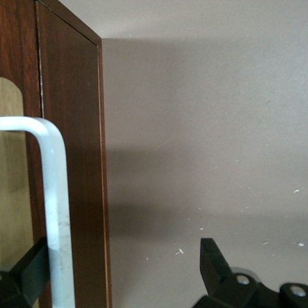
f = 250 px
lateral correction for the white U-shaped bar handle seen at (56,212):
left
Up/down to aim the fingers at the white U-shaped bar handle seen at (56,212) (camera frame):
up
